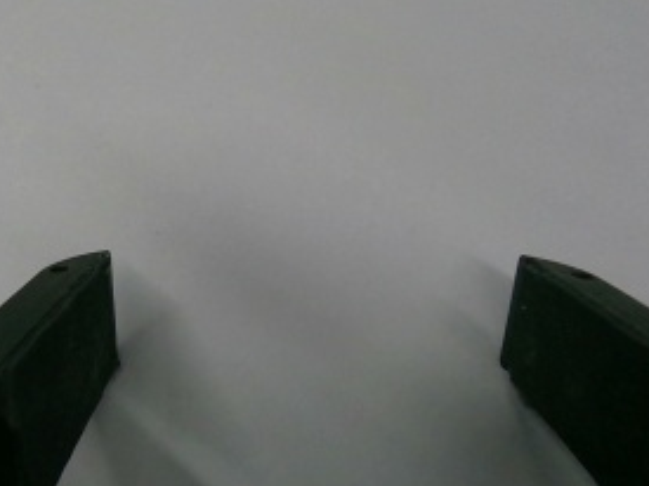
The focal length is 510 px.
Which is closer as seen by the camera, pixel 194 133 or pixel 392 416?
pixel 392 416

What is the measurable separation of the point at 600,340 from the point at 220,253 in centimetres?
7.1

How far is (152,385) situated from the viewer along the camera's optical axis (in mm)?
95

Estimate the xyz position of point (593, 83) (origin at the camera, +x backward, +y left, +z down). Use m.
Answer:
(-0.148, -0.072, -0.043)

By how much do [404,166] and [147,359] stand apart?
0.244 ft

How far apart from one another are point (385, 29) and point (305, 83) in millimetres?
33

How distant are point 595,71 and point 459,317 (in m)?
0.088

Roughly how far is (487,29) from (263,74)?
0.223ft

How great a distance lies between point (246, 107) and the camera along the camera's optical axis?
0.431 feet

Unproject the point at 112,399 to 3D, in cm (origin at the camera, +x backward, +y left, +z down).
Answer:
(-9.3, 4.0, 3.0)

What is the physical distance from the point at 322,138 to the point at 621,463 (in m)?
0.089

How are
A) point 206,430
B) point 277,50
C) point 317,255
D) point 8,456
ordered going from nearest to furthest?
1. point 8,456
2. point 206,430
3. point 317,255
4. point 277,50

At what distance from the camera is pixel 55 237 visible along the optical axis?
10.7 cm

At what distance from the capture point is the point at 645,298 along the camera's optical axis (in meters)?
0.116

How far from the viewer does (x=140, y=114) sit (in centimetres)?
12.7

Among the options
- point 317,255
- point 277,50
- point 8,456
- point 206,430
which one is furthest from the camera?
point 277,50

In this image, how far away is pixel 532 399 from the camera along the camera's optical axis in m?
0.089

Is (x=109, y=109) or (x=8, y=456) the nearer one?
(x=8, y=456)

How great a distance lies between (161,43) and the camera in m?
0.140

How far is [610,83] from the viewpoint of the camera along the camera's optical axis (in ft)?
0.488

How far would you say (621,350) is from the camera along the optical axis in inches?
2.71

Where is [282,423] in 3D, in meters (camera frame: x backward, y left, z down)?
(-0.095, 0.008, 0.033)

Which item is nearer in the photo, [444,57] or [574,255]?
[574,255]
